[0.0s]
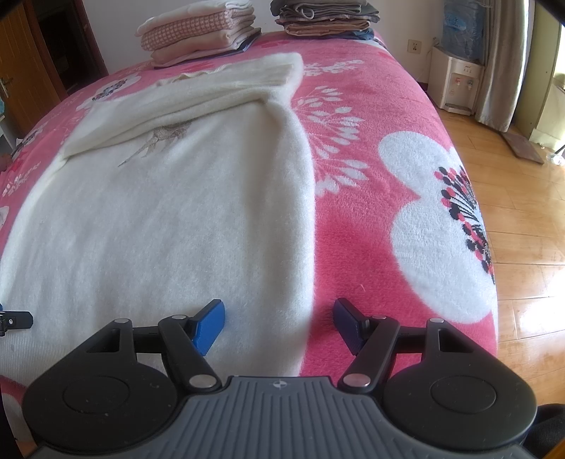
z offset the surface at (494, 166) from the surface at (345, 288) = 72.6cm
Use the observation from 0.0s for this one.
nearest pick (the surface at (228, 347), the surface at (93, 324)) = the surface at (228, 347)
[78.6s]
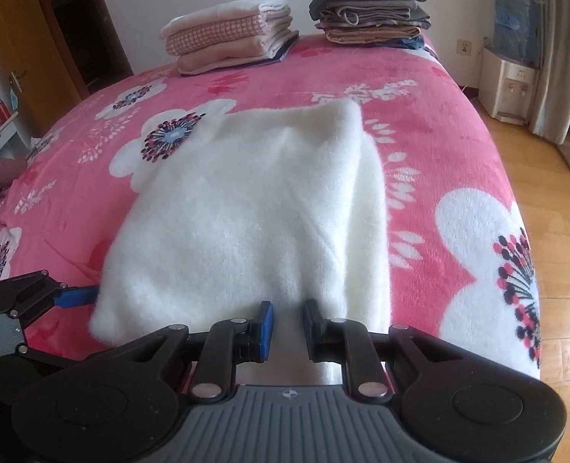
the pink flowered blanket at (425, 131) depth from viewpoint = 29.4cm
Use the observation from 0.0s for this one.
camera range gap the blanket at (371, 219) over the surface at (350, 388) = 13.3cm
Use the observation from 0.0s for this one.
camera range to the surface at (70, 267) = 20.4cm
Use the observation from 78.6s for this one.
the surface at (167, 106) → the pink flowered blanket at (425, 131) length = 49.8cm
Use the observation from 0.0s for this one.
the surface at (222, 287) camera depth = 16.5cm
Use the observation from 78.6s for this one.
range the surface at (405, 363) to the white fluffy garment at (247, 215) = 12.4cm
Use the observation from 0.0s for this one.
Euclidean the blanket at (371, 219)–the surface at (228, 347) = 13.2cm
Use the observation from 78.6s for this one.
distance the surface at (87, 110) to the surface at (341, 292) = 108.4cm
